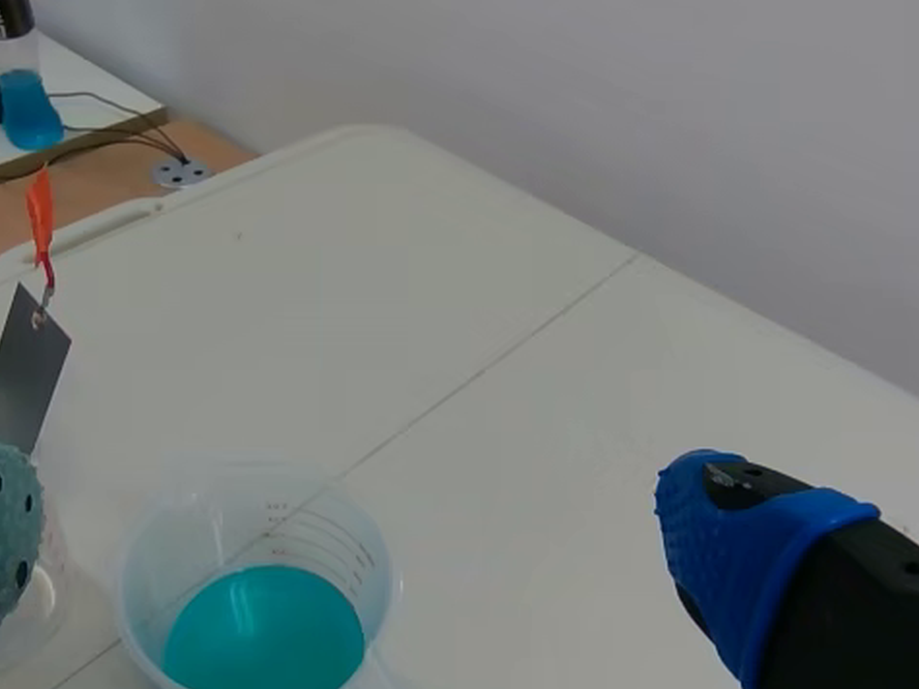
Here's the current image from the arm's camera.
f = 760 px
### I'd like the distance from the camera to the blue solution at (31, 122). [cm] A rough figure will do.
94 cm

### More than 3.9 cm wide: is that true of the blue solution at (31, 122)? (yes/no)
yes

